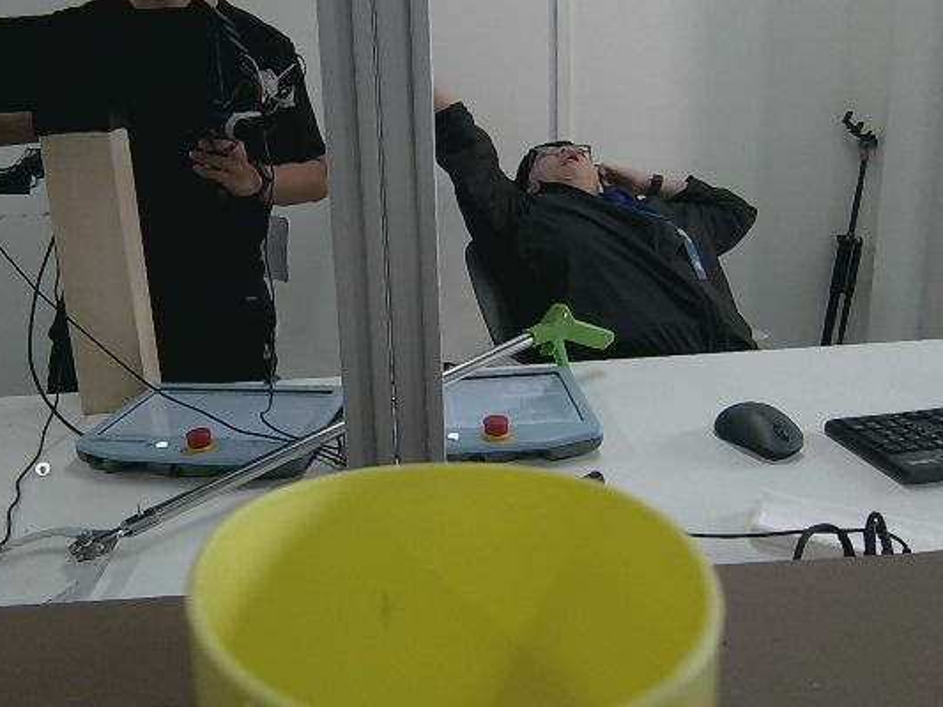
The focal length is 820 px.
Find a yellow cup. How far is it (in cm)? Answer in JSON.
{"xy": [466, 584], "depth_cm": 13.9}
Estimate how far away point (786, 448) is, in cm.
90.4
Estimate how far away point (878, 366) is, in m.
1.156
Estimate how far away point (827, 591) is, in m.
0.527
